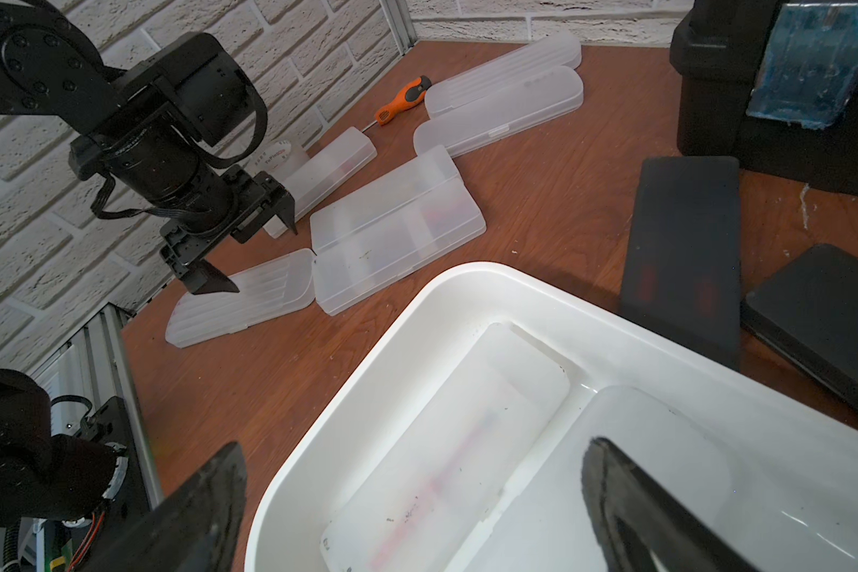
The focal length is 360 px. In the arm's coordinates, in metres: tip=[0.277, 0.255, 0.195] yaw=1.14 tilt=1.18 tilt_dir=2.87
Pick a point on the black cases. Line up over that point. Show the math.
Black cases: pixel (679, 253)
Where the gripper would land: (518, 527)
Error right in the picture: about 0.146 m
Error up in the picture: about 0.156 m
Picture right, in the arm's axes = (cos(yaw), sin(yaw)) = (cos(1.14), sin(1.14)) = (0.418, 0.909)
Picture up, in the arm's axes = (-sin(yaw), cos(yaw)) = (-0.909, 0.418)
Move = error right * picture right + error up * picture up = 0.146 * (0.418, 0.909) + 0.156 * (-0.909, 0.418) = (-0.081, 0.198) m
New position = tip + move = (0.277, 0.255) + (-0.081, 0.198) = (0.196, 0.453) m
Length of the move = sqrt((-0.081)^2 + 0.198^2) = 0.214 m
Already lined up (within 0.02 m)? 0.214 >= 0.02, so no
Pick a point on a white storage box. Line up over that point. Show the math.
White storage box: pixel (372, 362)
Where the gripper would land: (518, 527)
Error right in the picture: about -0.081 m
Error up in the picture: about 0.087 m
Picture right, in the arm's axes = (cos(yaw), sin(yaw)) = (cos(1.14), sin(1.14)) = (0.418, 0.909)
Picture up, in the arm's axes = (-sin(yaw), cos(yaw)) = (-0.909, 0.418)
Move = error right * picture right + error up * picture up = -0.081 * (0.418, 0.909) + 0.087 * (-0.909, 0.418) = (-0.113, -0.037) m
New position = tip + move = (0.277, 0.255) + (-0.113, -0.037) = (0.164, 0.218) m
Length of the move = sqrt((-0.113)^2 + (-0.037)^2) = 0.119 m
Already lined up (within 0.02 m)? 0.119 >= 0.02, so no
